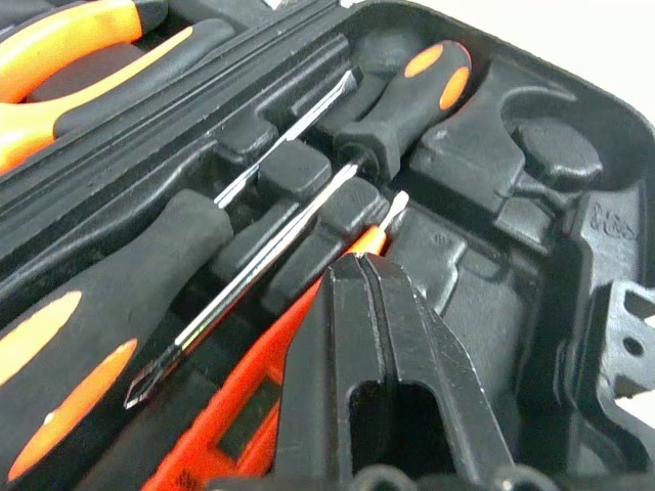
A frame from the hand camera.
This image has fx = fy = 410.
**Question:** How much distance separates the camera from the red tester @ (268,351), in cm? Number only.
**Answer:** 9.3

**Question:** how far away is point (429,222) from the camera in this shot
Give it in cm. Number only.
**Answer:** 11.7

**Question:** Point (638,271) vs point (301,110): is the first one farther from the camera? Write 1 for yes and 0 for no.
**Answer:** 0

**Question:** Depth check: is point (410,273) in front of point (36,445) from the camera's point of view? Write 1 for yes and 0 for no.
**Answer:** 0

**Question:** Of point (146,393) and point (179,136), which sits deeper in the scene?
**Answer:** point (179,136)

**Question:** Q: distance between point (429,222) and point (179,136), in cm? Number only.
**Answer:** 7.6

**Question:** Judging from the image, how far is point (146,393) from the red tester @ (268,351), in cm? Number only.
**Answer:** 2.9

